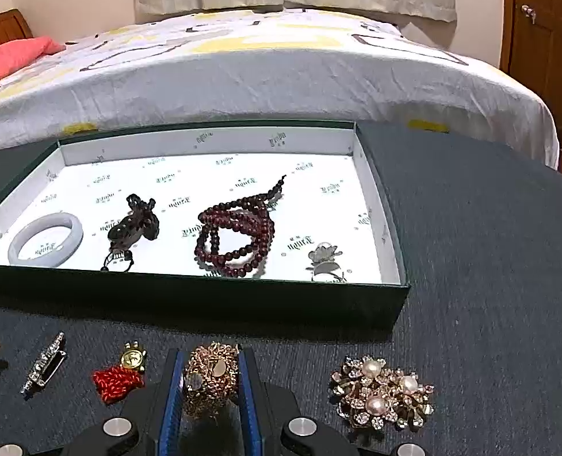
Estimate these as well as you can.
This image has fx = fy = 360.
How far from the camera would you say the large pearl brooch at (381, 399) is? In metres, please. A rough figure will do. 0.14
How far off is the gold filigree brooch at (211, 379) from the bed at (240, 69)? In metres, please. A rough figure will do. 0.48
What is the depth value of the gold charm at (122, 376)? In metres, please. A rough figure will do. 0.15
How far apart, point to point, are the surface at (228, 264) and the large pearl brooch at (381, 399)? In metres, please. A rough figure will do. 0.13
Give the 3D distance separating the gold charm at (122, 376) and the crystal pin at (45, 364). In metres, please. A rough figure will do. 0.05
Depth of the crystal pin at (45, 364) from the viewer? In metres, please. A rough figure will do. 0.15
